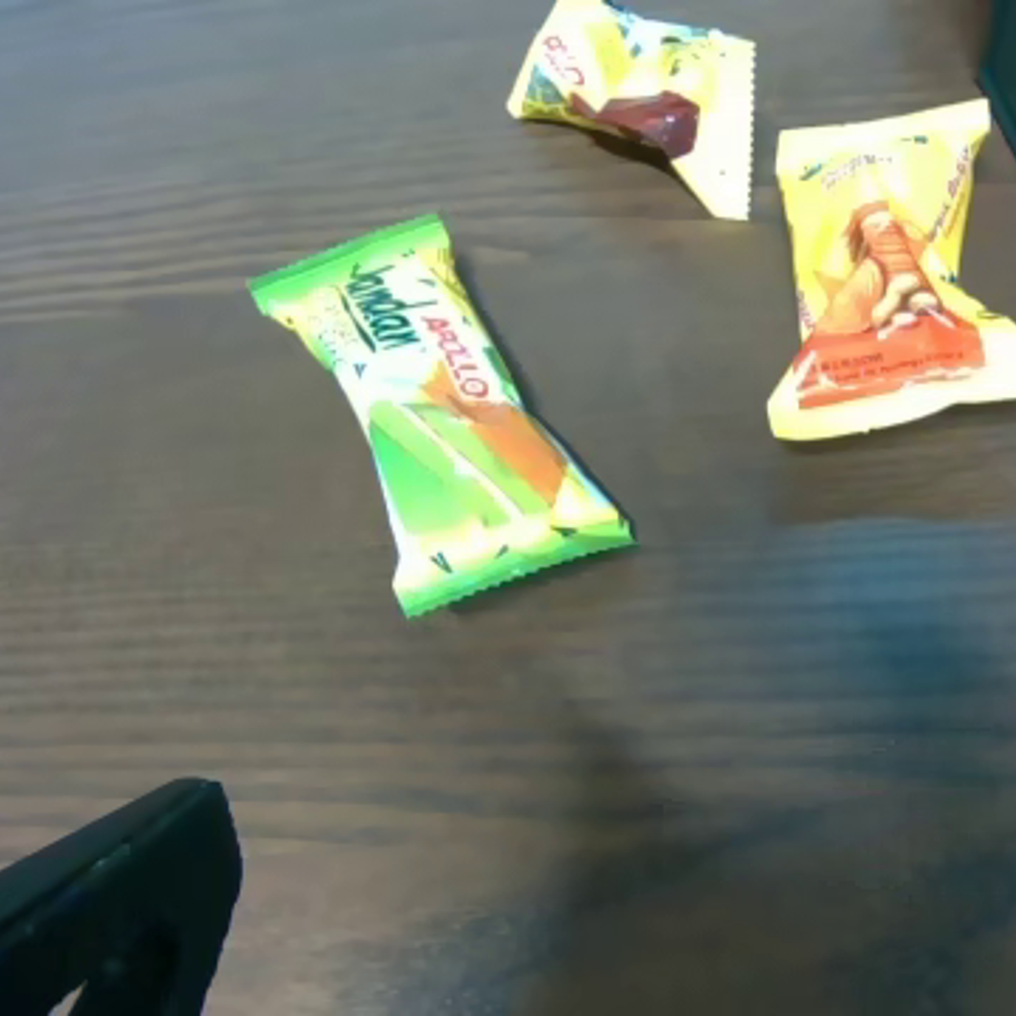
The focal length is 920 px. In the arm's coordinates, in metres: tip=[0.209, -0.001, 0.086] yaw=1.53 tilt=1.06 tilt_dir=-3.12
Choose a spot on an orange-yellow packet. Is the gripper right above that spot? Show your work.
Orange-yellow packet: pixel (907, 354)
Spot straight below the gripper: (699, 975)
Gap right in the picture ~ 0.055 m
Gap up in the picture ~ 0.127 m
Picture right, in the arm's axes = (cos(yaw), sin(yaw)) = (cos(1.53), sin(1.53)) = (0.041, 0.999)
Picture up, in the arm's axes = (-sin(yaw), cos(yaw)) = (-0.999, 0.041)
Move = gap right * picture right + gap up * picture up = 0.055 * (0.041, 0.999) + 0.127 * (-0.999, 0.041) = (-0.125, 0.060) m
Goal = tip + move = (0.209, -0.001) + (-0.125, 0.060) = (0.084, 0.059) m
Distance to move = sqrt((-0.125)**2 + 0.060**2) = 0.139 m
Lined up (within 0.02 m)? 0.139 >= 0.02, so no
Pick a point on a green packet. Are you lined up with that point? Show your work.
Green packet: pixel (500, 509)
Spot straight below the gripper: (699, 975)
Gap right in the picture ~ -0.042 m
Gap up in the picture ~ 0.094 m
Picture right, in the arm's axes = (cos(yaw), sin(yaw)) = (cos(1.53), sin(1.53)) = (0.041, 0.999)
Picture up, in the arm's axes = (-sin(yaw), cos(yaw)) = (-0.999, 0.041)
Move = gap right * picture right + gap up * picture up = -0.042 * (0.041, 0.999) + 0.094 * (-0.999, 0.041) = (-0.096, -0.038) m
Goal = tip + move = (0.209, -0.001) + (-0.096, -0.038) = (0.113, -0.039) m
Distance to move = sqrt((-0.096)**2 + (-0.038)**2) = 0.103 m
Lined up (within 0.02 m)? 0.103 >= 0.02, so no
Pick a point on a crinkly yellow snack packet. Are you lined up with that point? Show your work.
Crinkly yellow snack packet: pixel (644, 80)
Spot straight below the gripper: (699, 975)
Gap right in the picture ~ -0.008 m
Gap up in the picture ~ 0.250 m
Picture right, in the arm's axes = (cos(yaw), sin(yaw)) = (cos(1.53), sin(1.53)) = (0.041, 0.999)
Picture up, in the arm's axes = (-sin(yaw), cos(yaw)) = (-0.999, 0.041)
Move = gap right * picture right + gap up * picture up = -0.008 * (0.041, 0.999) + 0.250 * (-0.999, 0.041) = (-0.250, 0.002) m
Goal = tip + move = (0.209, -0.001) + (-0.250, 0.002) = (-0.041, 0.001) m
Distance to move = sqrt((-0.250)**2 + 0.002**2) = 0.250 m
Lined up (within 0.02 m)? 0.250 >= 0.02, so no
